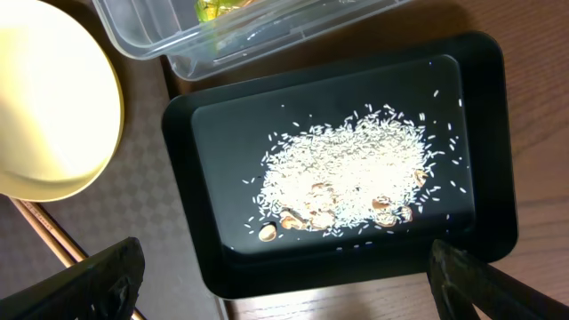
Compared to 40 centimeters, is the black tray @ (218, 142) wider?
No
